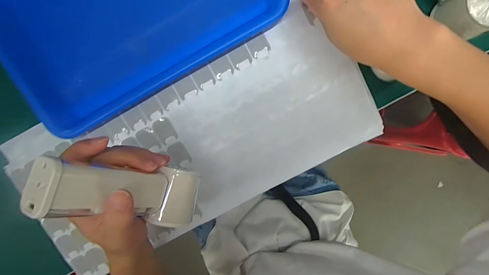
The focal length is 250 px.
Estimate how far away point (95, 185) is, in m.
0.204
